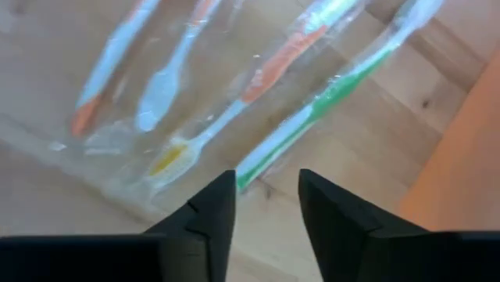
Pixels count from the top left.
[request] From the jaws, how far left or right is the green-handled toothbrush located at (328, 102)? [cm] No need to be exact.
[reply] 4 cm to the right.
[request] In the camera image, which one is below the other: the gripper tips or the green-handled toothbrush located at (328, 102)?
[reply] The gripper tips.
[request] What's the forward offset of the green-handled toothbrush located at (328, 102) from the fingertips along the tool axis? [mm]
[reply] Approximately 56 mm.
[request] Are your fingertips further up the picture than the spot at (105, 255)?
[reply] Yes.
